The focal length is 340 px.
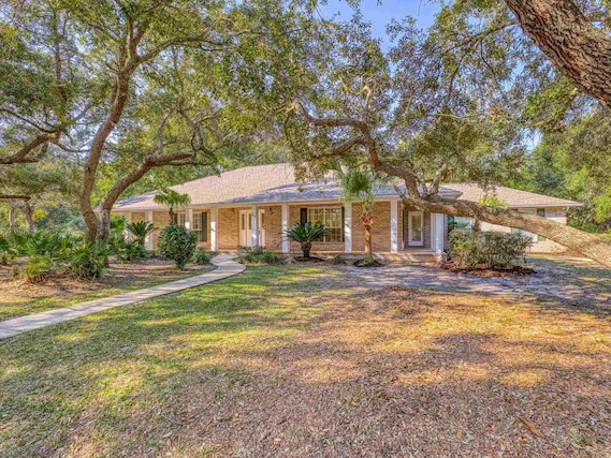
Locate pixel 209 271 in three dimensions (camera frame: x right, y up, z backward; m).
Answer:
(-3.18, -1.44, -11.38)

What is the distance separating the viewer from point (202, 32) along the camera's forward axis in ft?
26.1

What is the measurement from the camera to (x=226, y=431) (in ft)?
8.61

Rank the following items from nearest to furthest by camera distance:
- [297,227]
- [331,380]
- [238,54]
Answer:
[331,380] → [238,54] → [297,227]

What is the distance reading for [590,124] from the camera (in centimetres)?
825

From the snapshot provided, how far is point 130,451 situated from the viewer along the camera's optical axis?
247cm

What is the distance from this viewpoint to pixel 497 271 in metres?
10.5

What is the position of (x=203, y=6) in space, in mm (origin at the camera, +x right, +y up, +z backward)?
(-2306, 5052, -7726)

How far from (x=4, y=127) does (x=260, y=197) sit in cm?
922

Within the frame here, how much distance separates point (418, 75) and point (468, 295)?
5110mm

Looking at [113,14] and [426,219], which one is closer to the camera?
[113,14]

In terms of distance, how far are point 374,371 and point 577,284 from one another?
26.8ft

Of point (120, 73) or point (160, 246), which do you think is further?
point (160, 246)

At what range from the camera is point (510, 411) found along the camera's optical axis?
271cm

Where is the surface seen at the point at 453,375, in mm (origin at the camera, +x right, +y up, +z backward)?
(1514, -1500, -3363)

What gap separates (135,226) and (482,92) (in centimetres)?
1390

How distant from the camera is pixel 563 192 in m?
27.8

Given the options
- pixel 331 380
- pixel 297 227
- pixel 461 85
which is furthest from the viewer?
pixel 297 227

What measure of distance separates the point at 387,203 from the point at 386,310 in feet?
30.7

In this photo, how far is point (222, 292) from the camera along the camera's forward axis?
26.4 feet

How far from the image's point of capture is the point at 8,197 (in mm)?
14644

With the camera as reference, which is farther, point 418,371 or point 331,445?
point 418,371

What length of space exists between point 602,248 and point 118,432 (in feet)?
15.7
